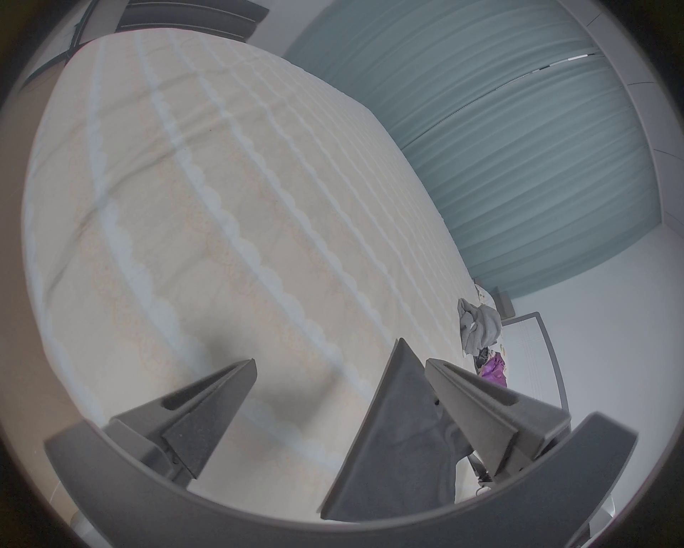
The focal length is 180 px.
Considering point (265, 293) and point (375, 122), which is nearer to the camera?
point (265, 293)

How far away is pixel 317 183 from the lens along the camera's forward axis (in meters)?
0.236

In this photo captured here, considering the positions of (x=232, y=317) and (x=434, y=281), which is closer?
(x=232, y=317)

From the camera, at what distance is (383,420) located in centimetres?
15.3

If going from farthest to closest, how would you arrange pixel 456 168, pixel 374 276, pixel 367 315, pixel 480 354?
1. pixel 456 168
2. pixel 480 354
3. pixel 374 276
4. pixel 367 315

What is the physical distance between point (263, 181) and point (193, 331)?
0.505 ft

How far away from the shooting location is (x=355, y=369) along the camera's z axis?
17.1cm

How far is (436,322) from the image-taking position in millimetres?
367

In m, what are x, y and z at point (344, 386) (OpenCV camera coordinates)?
(0.003, 0.104, 0.155)

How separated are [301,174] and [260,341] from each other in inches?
7.91

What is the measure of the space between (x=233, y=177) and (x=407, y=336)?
11.53 inches

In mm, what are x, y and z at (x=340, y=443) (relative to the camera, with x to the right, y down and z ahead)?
(0, 148, 127)

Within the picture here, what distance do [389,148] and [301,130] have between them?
0.675 metres

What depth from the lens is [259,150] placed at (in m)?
0.180

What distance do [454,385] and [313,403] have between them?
0.112m

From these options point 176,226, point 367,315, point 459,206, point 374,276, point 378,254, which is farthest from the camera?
point 459,206

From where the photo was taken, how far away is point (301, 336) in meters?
0.146

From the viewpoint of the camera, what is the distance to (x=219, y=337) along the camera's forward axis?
102 millimetres

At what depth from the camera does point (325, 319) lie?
0.169m

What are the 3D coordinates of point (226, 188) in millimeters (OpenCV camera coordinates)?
(-101, -76, 139)

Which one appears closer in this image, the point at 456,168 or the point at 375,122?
the point at 375,122

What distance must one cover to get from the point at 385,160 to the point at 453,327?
0.575m

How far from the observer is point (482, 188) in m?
1.129
